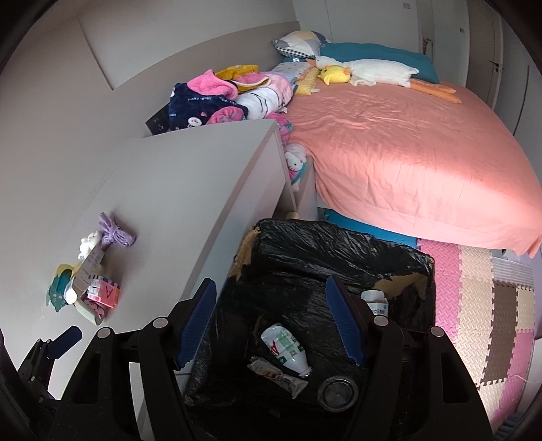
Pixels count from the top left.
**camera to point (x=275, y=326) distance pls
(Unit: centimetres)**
41.9 cm.

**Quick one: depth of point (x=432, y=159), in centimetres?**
61.1 cm.

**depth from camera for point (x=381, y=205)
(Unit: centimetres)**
82.8 cm.

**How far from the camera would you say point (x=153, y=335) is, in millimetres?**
65 mm.

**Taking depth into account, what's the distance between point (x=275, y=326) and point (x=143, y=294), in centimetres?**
28.6 cm.

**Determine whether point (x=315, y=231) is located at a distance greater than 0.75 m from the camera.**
No.

